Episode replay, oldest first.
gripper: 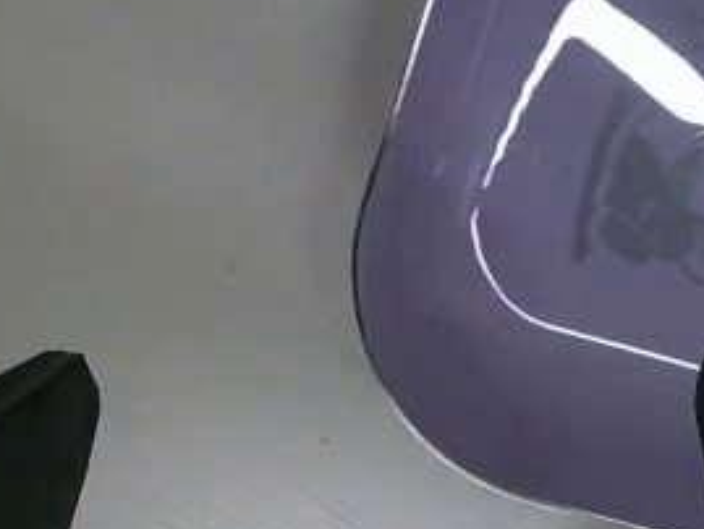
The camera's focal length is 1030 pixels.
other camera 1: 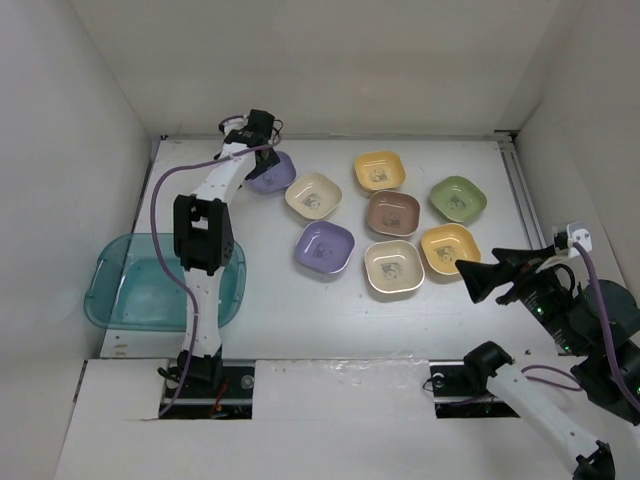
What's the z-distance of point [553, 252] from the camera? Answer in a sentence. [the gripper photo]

It's about 22.2 centimeters away.

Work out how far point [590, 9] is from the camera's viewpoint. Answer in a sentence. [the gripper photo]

The depth is 21.0 centimeters.

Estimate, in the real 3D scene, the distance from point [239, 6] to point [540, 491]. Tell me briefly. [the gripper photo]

11.9 centimeters or so.

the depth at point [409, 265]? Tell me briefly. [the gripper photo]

Depth: 22.3 centimeters.

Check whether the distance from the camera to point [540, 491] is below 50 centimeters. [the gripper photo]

Yep.

